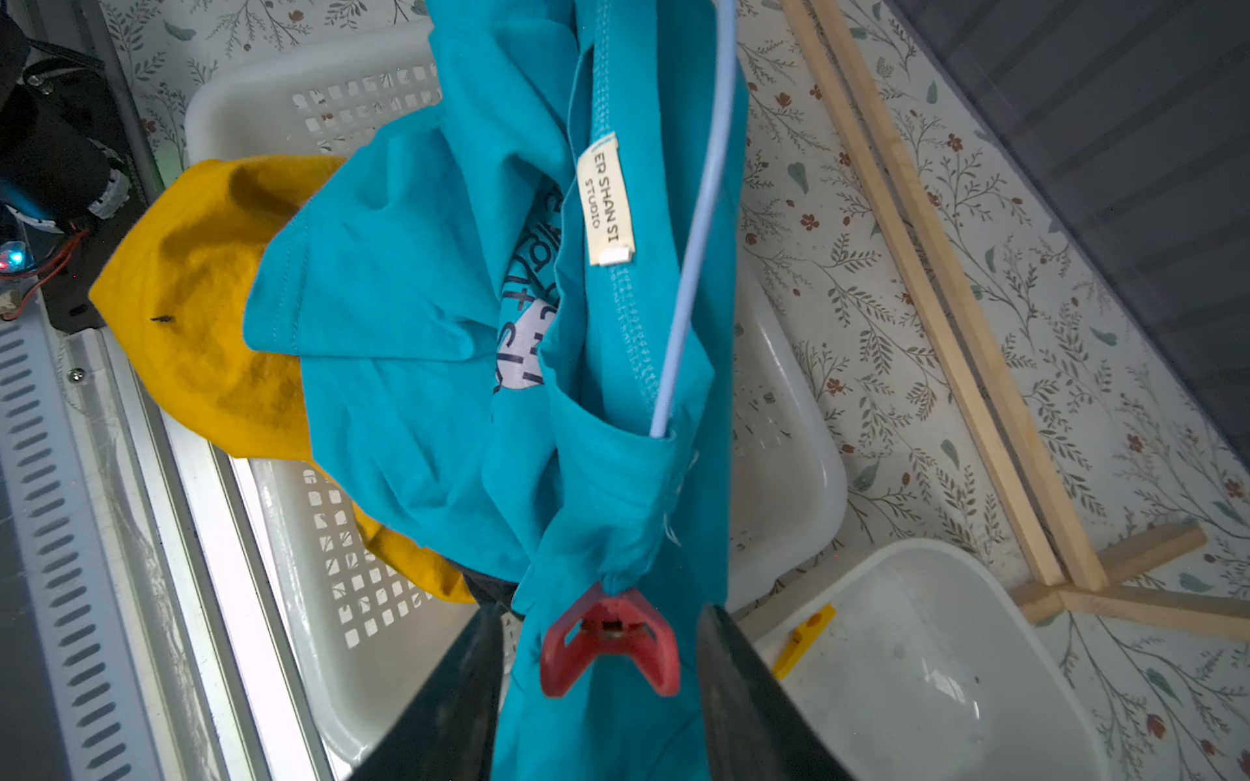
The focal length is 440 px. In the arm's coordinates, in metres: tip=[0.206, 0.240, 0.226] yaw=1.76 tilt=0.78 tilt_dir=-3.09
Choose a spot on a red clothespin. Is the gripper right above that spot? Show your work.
Red clothespin: at (610, 641)
Spot straight below the gripper: (600, 620)
Gap right in the image ≈ 0.003 m
Gap up in the image ≈ -0.005 m
Image right, in the arm's axes = (cos(yaw), sin(yaw)) = (cos(1.76), sin(1.76)) = (-0.188, 0.982)
Image up, in the arm's axes = (-sin(yaw), cos(yaw)) = (-0.982, -0.188)
Move = gap right × image right + gap up × image up = 0.003 × (-0.188, 0.982) + (-0.005) × (-0.982, -0.188) = (0.004, 0.004) m
Goal = tip + move = (0.206, 0.240) + (0.004, 0.004) = (0.210, 0.244) m
Length of the move = √(0.004² + 0.004²) = 0.006 m
Lined up (within 0.02 m)? 0.006 < 0.02, so yes
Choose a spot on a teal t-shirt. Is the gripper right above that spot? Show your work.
Teal t-shirt: at (418, 270)
Spot straight below the gripper: (600, 620)
Gap right in the image ≈ -0.065 m
Gap up in the image ≈ 0.106 m
Image right, in the arm's axes = (cos(yaw), sin(yaw)) = (cos(1.76), sin(1.76)) = (-0.188, 0.982)
Image up, in the arm's axes = (-sin(yaw), cos(yaw)) = (-0.982, -0.188)
Move = gap right × image right + gap up × image up = -0.065 × (-0.188, 0.982) + 0.106 × (-0.982, -0.188) = (-0.092, -0.084) m
Goal = tip + move = (0.206, 0.240) + (-0.092, -0.084) = (0.114, 0.156) m
Length of the move = √((-0.092)² + (-0.084)²) = 0.125 m
Lined up (within 0.02 m)? 0.125 ≥ 0.02, so no
